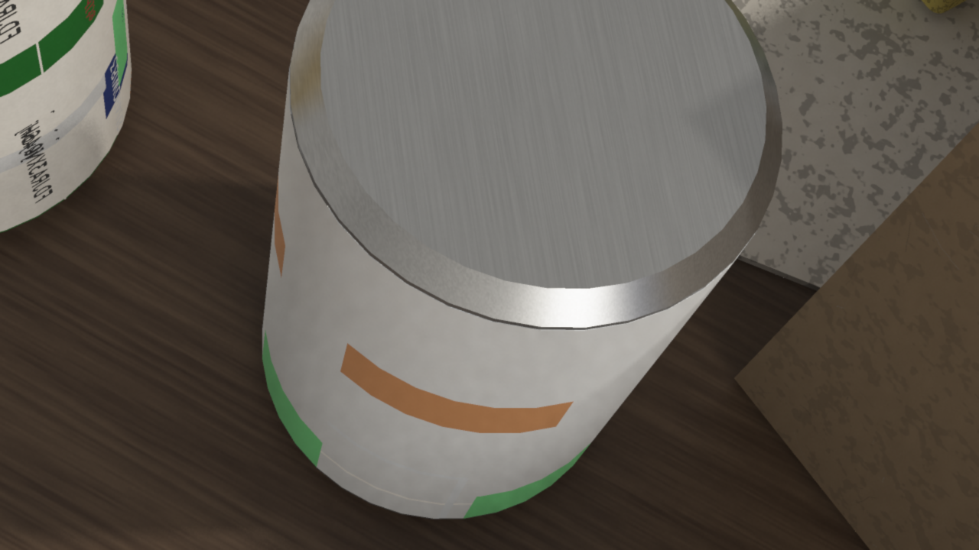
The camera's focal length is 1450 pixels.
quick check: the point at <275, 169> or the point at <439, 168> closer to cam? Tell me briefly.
The point at <439, 168>.

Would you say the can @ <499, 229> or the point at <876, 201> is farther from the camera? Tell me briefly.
The point at <876, 201> is further.

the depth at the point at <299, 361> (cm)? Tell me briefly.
About 25.6 cm.

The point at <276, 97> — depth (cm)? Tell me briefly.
Roughly 32.7 cm from the viewpoint.

